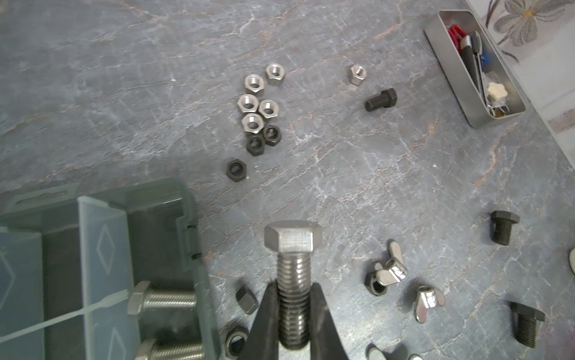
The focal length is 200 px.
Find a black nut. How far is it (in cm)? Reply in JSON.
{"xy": [272, 134], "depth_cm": 24.7}
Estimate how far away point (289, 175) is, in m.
0.242
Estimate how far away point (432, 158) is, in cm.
29.3
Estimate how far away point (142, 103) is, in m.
0.230
